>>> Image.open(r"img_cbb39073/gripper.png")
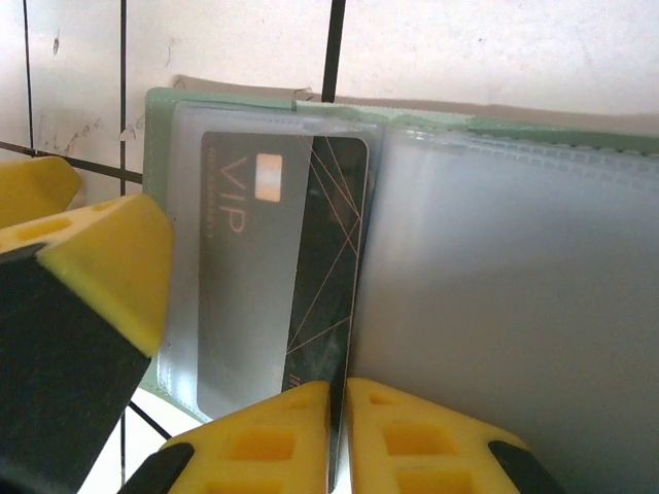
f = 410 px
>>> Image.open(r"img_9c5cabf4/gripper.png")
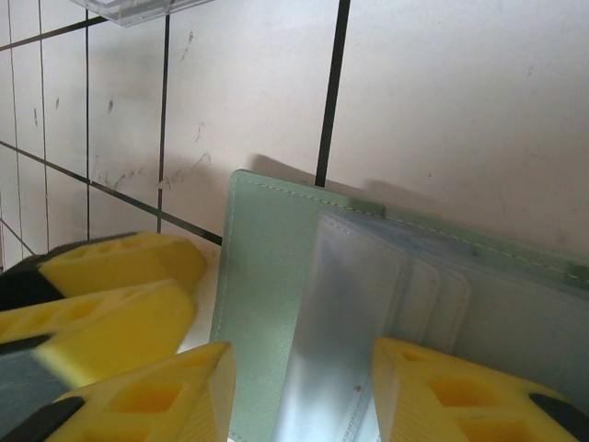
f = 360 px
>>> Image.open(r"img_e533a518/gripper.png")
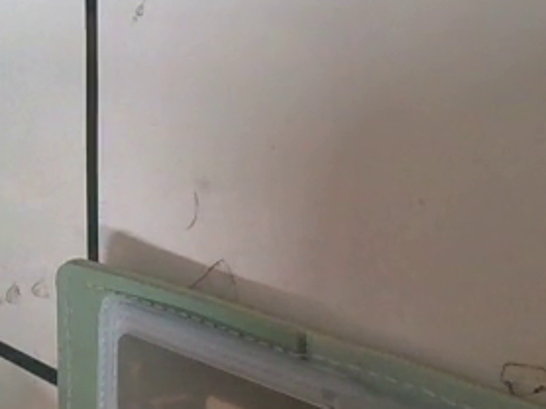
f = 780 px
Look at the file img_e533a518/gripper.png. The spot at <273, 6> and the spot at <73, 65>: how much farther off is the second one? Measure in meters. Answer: 0.038
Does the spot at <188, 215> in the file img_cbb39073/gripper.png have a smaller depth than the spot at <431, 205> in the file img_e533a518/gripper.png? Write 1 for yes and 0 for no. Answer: 0
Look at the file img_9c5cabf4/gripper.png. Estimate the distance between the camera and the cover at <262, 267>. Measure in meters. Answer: 0.127
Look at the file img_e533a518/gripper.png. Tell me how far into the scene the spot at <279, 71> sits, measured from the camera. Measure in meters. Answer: 0.114
